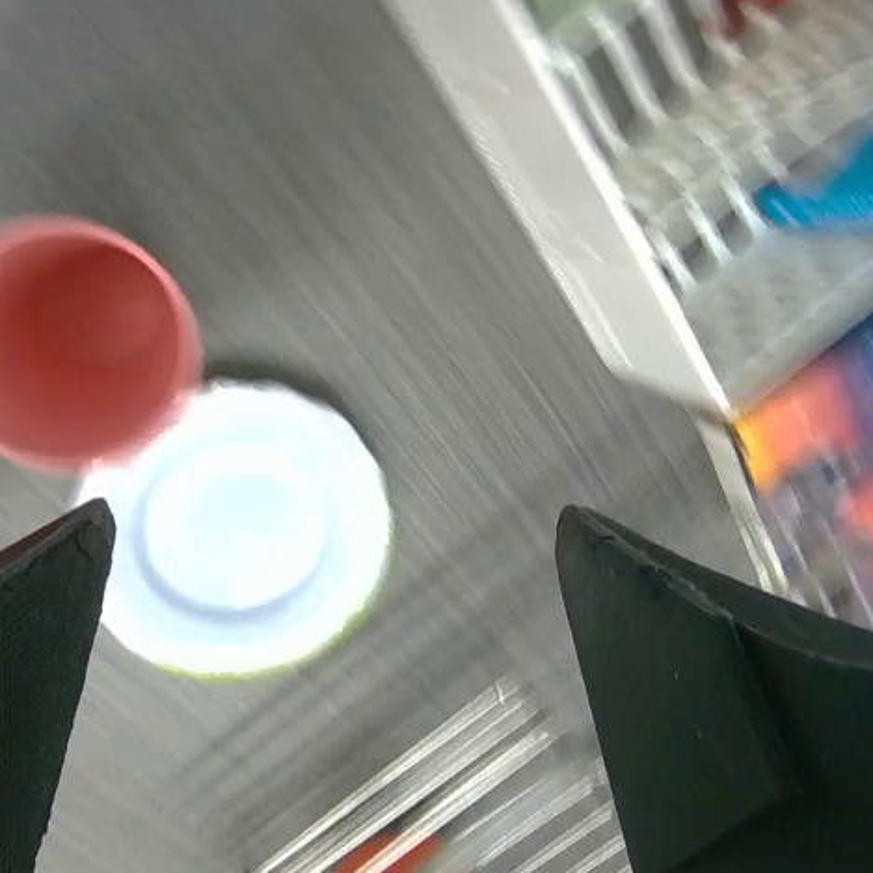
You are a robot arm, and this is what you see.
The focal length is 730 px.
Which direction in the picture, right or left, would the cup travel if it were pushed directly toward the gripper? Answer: right
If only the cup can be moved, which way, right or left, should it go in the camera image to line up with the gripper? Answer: right
